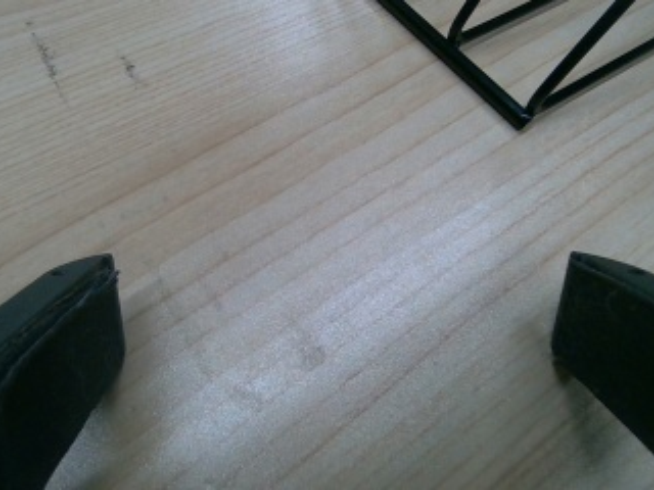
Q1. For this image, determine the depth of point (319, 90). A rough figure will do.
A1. 13 cm

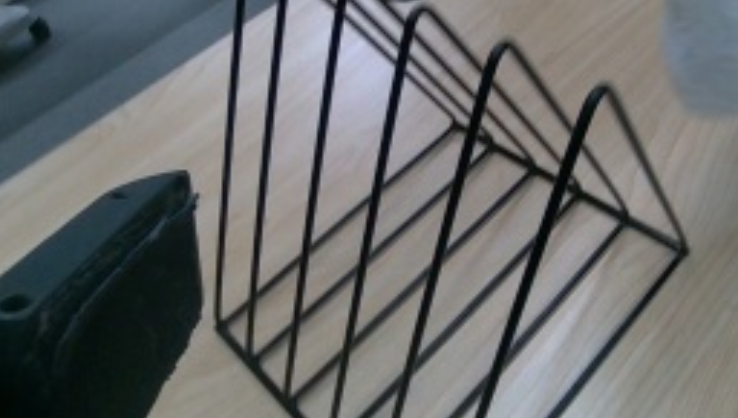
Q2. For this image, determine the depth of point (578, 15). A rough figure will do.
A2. 45 cm

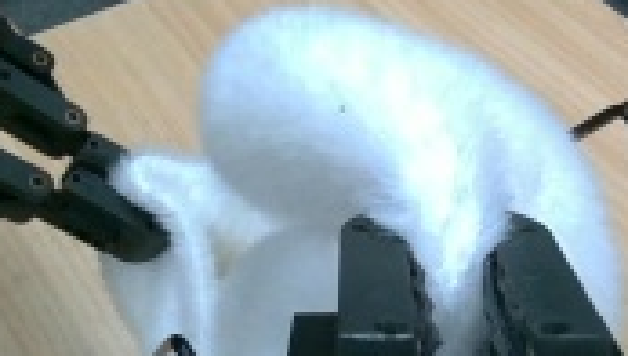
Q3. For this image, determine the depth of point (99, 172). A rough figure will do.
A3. 26 cm

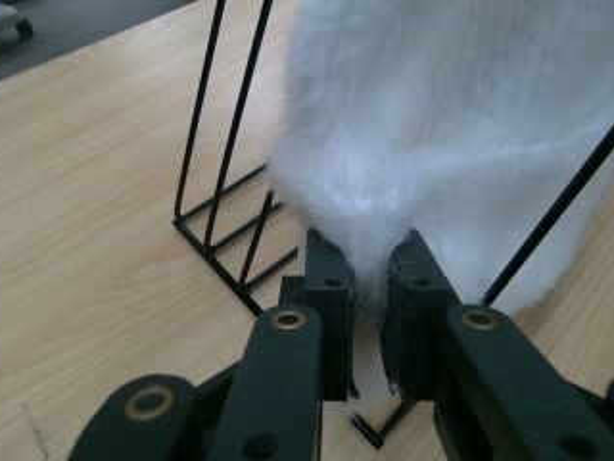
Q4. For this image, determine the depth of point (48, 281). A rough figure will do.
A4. 22 cm

